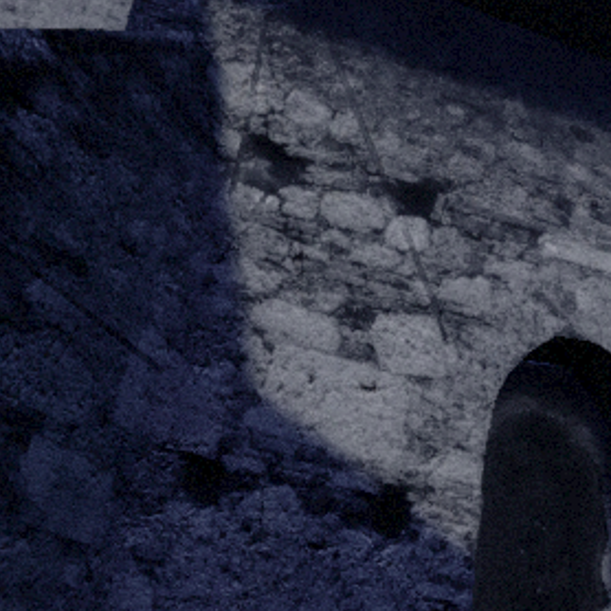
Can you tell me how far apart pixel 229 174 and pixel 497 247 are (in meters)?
1.33

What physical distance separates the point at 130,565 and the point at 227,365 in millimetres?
882

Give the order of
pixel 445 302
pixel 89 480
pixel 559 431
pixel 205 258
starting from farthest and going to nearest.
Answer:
pixel 559 431 → pixel 445 302 → pixel 205 258 → pixel 89 480

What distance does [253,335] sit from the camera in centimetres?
299

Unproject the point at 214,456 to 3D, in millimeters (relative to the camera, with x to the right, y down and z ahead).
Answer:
(-360, 601, 2721)

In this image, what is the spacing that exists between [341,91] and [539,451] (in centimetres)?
203

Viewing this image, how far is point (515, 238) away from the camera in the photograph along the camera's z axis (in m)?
3.57

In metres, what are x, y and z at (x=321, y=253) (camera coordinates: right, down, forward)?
(0.08, -0.21, 3.25)

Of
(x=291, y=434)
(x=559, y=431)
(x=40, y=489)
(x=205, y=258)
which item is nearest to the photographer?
(x=40, y=489)

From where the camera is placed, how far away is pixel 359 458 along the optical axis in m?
2.87

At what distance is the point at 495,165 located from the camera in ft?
12.3

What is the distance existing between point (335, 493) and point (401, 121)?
6.27 ft

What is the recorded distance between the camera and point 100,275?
8.43ft

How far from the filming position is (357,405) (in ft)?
9.75

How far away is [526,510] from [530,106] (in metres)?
2.14

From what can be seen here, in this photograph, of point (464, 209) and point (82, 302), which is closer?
point (82, 302)

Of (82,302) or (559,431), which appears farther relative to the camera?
(559,431)

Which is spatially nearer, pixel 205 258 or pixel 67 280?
pixel 67 280

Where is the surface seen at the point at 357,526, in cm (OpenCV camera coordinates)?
(21, 90, 274)

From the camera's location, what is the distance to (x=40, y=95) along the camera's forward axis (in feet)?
8.00

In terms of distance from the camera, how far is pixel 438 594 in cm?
269

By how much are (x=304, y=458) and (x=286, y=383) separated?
0.33 metres

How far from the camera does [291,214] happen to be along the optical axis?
10.8ft
